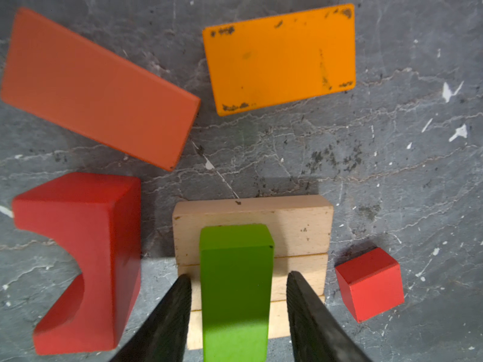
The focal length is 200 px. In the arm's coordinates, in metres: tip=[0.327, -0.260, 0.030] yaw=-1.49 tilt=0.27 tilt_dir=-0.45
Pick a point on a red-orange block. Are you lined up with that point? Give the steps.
Red-orange block: at (369, 277)
Where the gripper would land: (237, 288)
Gap right in the picture ≈ 0.075 m
Gap up in the picture ≈ -0.008 m, ignoring height (the point only appears above the landing spot because of the viewpoint)
Picture right, in the arm's axes = (cos(yaw), sin(yaw)) = (cos(-1.49), sin(-1.49)) = (0.081, -0.997)
Picture up, in the arm's axes = (-sin(yaw), cos(yaw)) = (0.997, 0.081)
Move = gap right × picture right + gap up × picture up = 0.075 × (0.081, -0.997) + (-0.008) × (0.997, 0.081) = (-0.002, -0.075) m
New position = tip + move = (0.327, -0.260) + (-0.002, -0.075) = (0.325, -0.335) m
Length of the move = √((-0.002)² + (-0.075)²) = 0.075 m
Lined up (within 0.02 m)? 0.075 ≥ 0.02, so no
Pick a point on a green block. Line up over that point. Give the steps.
Green block: at (236, 248)
Where the gripper would land: (237, 288)
Gap right in the picture ≈ -0.001 m
Gap up in the picture ≈ 0.025 m
Picture right, in the arm's axes = (cos(yaw), sin(yaw)) = (cos(-1.49), sin(-1.49)) = (0.081, -0.997)
Picture up, in the arm's axes = (-sin(yaw), cos(yaw)) = (0.997, 0.081)
Move = gap right × picture right + gap up × picture up = -0.001 × (0.081, -0.997) + 0.025 × (0.997, 0.081) = (0.025, 0.003) m
New position = tip + move = (0.327, -0.260) + (0.025, 0.003) = (0.352, -0.257) m
Length of the move = √(0.025² + 0.003²) = 0.025 m
Lined up to begin with (within 0.02 m)? 0.025 ≥ 0.02, so no
